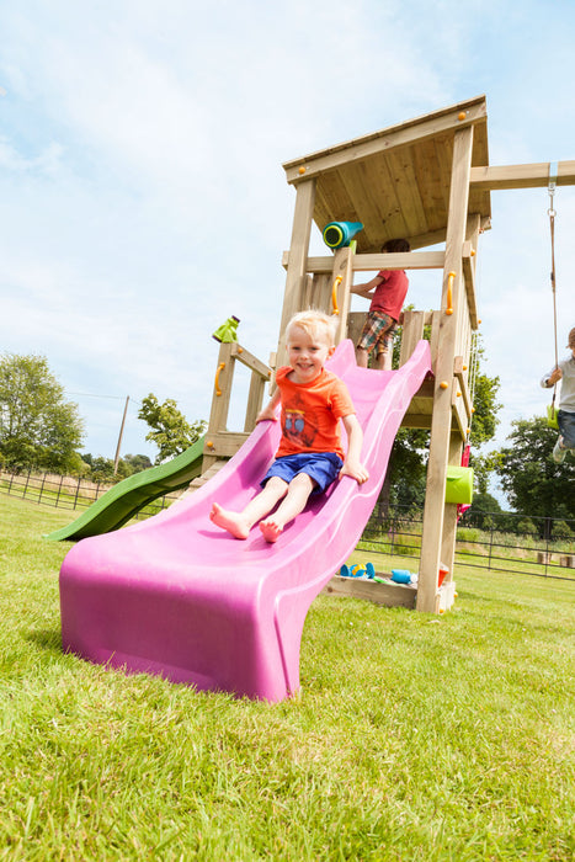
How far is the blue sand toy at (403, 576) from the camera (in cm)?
597.7
